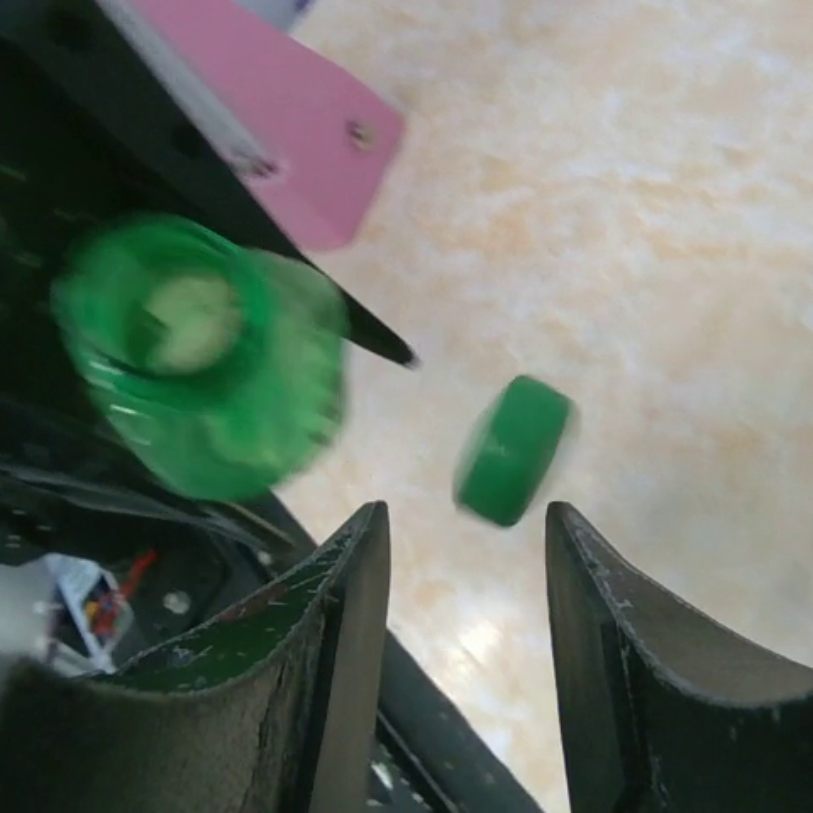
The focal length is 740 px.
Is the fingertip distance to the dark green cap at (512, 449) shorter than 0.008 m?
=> No
